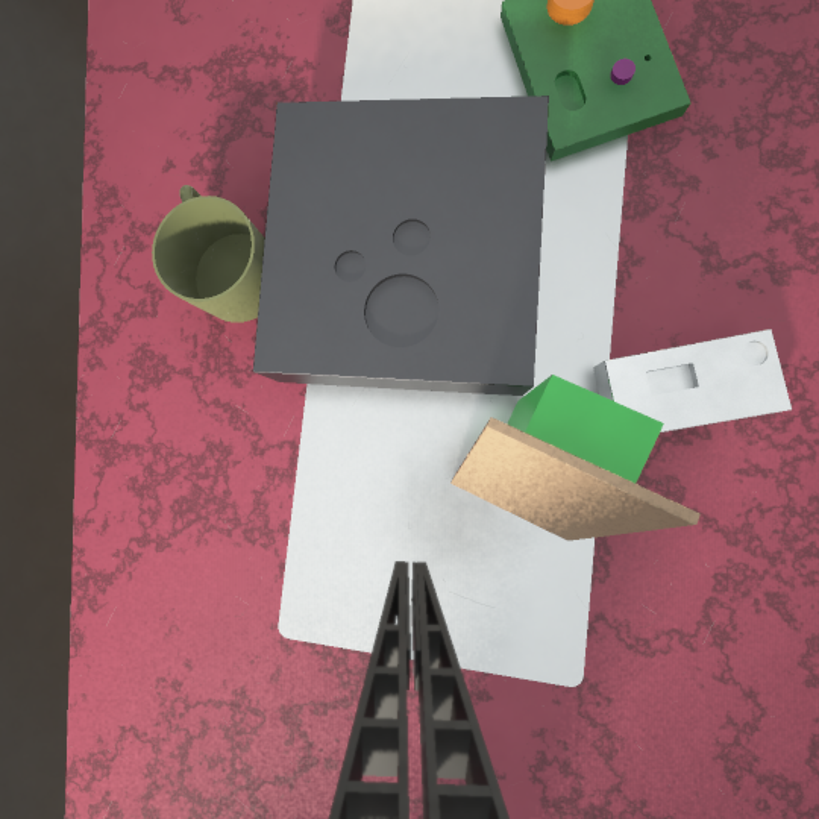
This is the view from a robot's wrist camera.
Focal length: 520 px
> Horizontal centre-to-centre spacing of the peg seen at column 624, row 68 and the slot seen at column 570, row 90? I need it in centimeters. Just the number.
4.1
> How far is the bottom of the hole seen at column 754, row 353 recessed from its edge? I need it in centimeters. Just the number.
0.3
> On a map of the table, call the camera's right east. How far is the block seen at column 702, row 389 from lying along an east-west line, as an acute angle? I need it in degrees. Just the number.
10
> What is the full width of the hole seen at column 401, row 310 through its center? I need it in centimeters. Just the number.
5.5
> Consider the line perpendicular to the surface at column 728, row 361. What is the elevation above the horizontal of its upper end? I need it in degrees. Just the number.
90
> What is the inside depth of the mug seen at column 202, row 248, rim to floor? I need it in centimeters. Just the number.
6.3
